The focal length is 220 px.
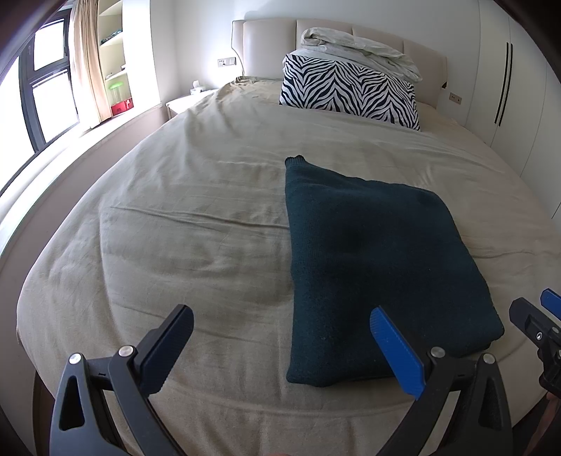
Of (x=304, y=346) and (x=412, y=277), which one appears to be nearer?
(x=304, y=346)

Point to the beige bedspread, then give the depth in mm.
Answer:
(182, 218), 270 mm

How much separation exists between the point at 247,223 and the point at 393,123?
755 millimetres

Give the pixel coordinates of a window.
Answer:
(42, 91)

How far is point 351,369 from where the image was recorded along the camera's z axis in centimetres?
13.3

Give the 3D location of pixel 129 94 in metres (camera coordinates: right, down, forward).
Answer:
(-1.616, -1.576, 1.438)

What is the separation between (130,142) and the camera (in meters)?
1.142

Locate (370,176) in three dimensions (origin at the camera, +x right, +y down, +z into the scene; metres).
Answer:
(0.162, -0.121, 0.357)

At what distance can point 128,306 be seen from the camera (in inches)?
7.14

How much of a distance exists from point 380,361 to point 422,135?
0.817m

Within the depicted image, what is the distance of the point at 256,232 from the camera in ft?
0.843

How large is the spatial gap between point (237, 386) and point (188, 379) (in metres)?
0.044

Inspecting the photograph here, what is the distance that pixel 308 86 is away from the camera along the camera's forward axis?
689mm

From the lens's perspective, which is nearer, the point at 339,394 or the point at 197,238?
the point at 339,394

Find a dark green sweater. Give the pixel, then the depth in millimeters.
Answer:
[371, 259], 198 millimeters

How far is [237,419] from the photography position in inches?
4.85

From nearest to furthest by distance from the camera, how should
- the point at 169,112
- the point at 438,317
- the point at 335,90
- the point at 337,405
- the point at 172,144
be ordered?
the point at 337,405
the point at 438,317
the point at 172,144
the point at 335,90
the point at 169,112

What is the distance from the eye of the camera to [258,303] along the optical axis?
0.197m

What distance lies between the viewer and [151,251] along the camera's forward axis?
0.231 m

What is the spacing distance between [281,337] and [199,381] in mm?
83
